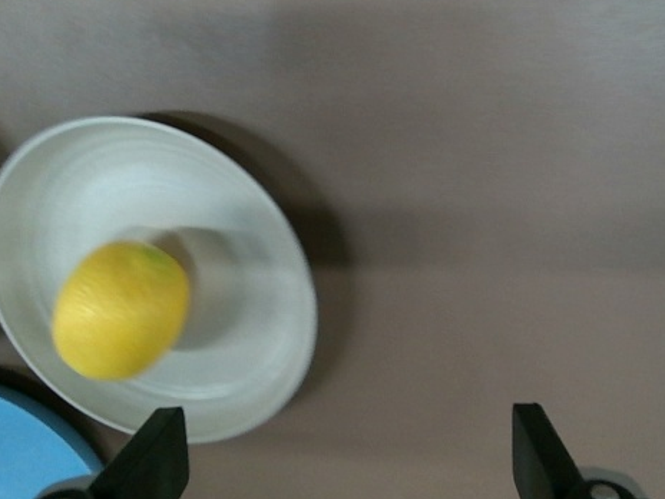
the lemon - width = 6 cm
